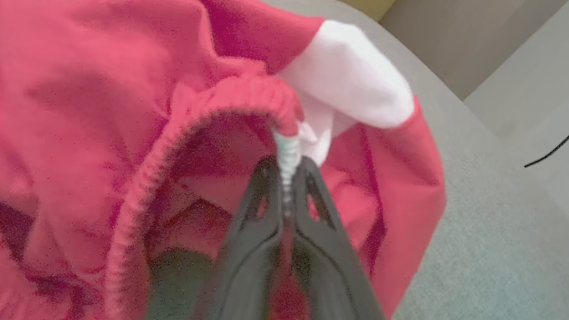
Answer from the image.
Report the depth difference of point x=558, y=266 with respect to point x=475, y=275. (Unit: metres) Reply in plain English.
Around 0.08 m deeper.

Could you estimate how far point x=450, y=305 is from the camera (metres)? Reply in plain English.
Maybe 0.24 m.

What's the camera's distance to point x=438, y=12 (metres)? Reply in plain English.
0.76 m.

Along the viewing direction, how far away is point x=517, y=254 (metres)? Reply in plain English.
Estimated at 0.33 m.

Ranking point x=428, y=6 and point x=456, y=302 by distance from the camera, which comes out farther? Reply in plain English.
Point x=428, y=6 is further.

Distance between point x=456, y=302 and point x=558, y=266 please
(Unit: metres) Reply in plain English.
roughly 0.18 m

